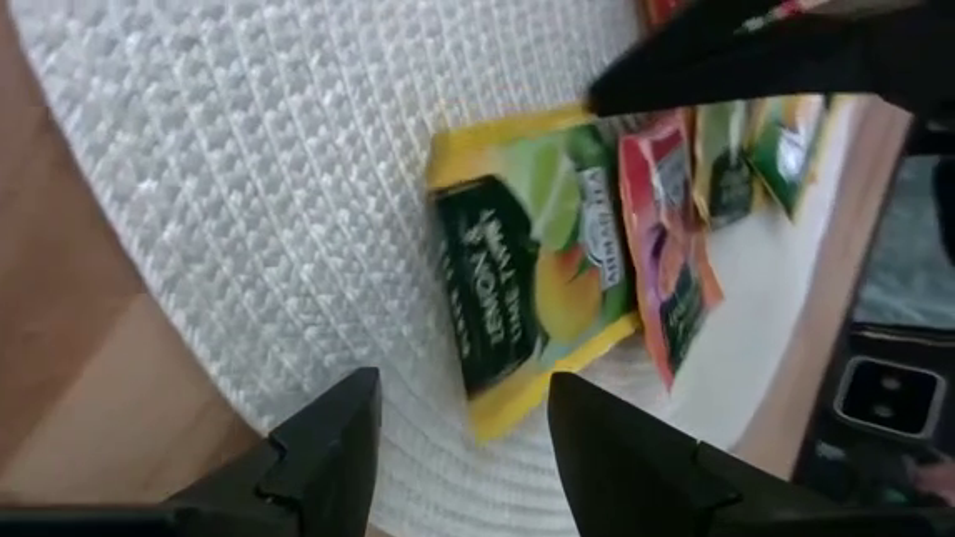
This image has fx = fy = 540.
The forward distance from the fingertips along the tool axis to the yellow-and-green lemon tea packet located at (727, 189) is 9.7 cm.
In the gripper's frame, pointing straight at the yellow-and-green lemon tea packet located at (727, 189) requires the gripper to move up.
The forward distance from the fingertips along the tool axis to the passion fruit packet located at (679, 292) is 6.2 cm.
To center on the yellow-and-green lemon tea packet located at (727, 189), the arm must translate right.
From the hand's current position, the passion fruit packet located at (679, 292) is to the right.
